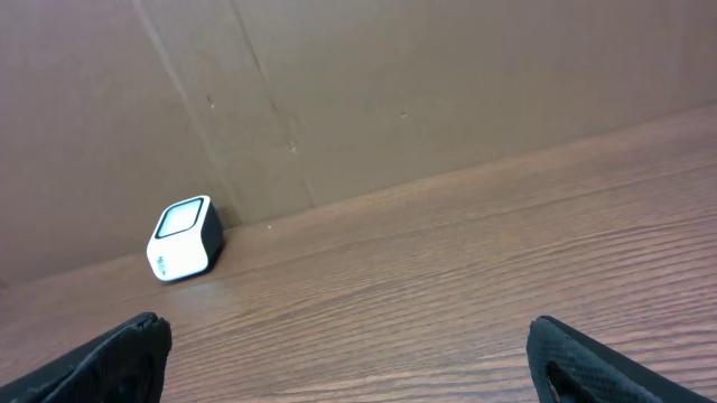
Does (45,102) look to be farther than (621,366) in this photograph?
Yes

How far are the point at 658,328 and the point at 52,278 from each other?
39.17 inches

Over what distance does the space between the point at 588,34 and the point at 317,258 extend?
19.75 inches

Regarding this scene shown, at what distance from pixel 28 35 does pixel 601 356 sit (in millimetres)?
811

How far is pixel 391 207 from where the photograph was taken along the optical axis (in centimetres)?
57.2

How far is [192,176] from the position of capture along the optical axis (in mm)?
657

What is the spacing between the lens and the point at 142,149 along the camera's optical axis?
0.642 meters

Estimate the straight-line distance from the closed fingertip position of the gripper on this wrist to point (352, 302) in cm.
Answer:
31.2

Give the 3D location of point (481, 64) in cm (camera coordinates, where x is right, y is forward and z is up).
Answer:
(19.0, 54.5, 20.5)

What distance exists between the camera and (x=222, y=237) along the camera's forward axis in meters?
0.633

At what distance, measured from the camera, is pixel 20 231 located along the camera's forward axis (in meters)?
0.751

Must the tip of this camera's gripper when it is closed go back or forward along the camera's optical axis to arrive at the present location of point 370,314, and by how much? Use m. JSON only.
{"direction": "forward", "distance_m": 0.279}

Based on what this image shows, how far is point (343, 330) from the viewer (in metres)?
0.364

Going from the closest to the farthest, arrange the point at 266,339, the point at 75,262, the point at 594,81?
the point at 266,339 < the point at 594,81 < the point at 75,262

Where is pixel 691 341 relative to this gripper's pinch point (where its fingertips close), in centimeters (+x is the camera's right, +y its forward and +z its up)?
(23.4, 15.6, -6.4)

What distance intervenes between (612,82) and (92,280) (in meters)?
0.951

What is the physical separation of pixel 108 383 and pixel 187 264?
1.710 feet

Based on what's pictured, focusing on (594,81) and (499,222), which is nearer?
(499,222)

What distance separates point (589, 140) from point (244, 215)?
23.66 inches

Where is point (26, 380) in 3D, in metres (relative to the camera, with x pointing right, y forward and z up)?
(-0.056, 0.061, -0.031)

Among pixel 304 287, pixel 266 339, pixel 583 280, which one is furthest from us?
pixel 304 287

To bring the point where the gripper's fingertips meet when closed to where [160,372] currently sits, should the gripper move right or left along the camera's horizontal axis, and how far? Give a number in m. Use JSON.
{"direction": "left", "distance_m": 0.050}

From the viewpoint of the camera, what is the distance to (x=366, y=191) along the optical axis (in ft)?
2.117

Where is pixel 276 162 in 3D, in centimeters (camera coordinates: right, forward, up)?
(-13.8, 63.5, 6.5)

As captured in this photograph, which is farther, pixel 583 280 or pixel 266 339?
pixel 266 339

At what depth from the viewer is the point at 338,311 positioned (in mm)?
390

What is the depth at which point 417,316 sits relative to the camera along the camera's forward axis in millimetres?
351
